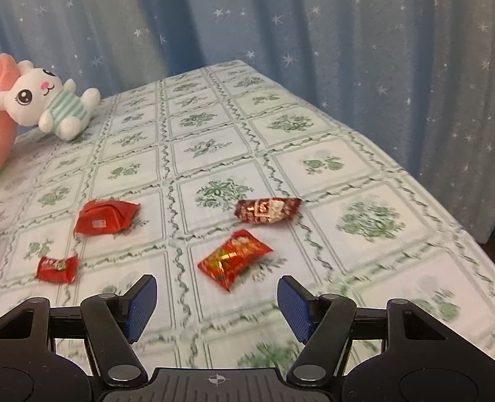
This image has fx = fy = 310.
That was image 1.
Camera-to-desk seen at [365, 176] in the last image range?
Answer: 27.7 cm
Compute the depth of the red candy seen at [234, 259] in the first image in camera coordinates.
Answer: 21.3 cm
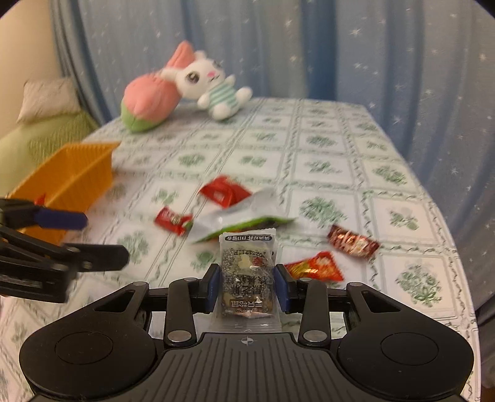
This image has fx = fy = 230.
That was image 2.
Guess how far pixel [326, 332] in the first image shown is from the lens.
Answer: 7.4 cm
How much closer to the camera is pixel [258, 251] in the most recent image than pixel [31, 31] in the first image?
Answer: 42.5 cm
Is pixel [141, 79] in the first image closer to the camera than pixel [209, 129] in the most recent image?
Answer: no
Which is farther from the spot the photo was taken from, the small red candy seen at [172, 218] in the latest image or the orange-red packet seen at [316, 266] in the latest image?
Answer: the small red candy
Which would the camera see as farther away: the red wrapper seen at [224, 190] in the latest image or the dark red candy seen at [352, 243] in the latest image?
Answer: the red wrapper
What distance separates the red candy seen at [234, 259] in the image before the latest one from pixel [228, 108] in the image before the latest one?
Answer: 27.9 cm
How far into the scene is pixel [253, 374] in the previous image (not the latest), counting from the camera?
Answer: 5.7 cm
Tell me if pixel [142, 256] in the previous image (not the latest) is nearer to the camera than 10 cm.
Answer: no
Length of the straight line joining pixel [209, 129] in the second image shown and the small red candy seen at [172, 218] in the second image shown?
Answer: 27.3 cm
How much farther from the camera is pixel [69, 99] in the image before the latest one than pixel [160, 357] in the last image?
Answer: 40.5 cm
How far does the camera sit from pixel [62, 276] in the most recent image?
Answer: 8.5 cm
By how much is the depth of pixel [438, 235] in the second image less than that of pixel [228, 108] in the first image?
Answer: 23.4 cm
